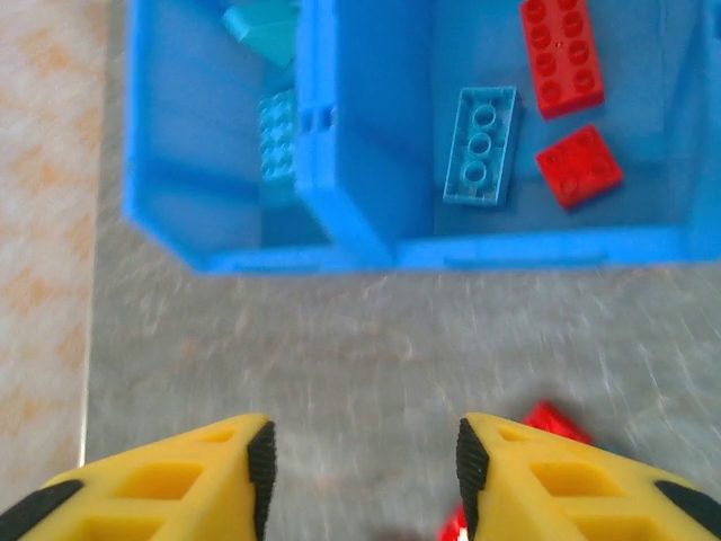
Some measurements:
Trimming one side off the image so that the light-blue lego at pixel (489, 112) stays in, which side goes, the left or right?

left

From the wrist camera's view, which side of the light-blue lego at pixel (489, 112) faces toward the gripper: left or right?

left

